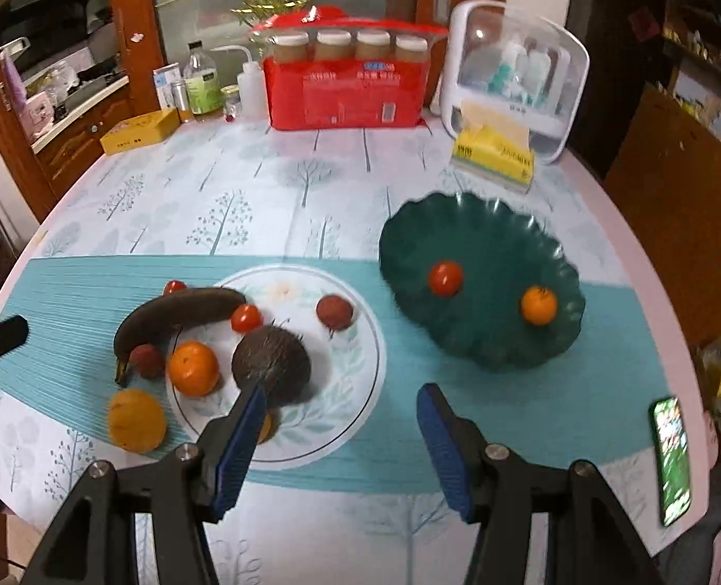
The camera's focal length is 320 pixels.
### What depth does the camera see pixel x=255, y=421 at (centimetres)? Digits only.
10.0

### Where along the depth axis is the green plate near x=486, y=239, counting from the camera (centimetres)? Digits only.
36.2

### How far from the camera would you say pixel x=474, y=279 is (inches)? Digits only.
12.7

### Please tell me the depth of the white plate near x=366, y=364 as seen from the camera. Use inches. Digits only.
10.5

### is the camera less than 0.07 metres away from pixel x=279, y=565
no

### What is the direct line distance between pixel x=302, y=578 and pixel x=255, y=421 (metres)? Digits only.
0.170

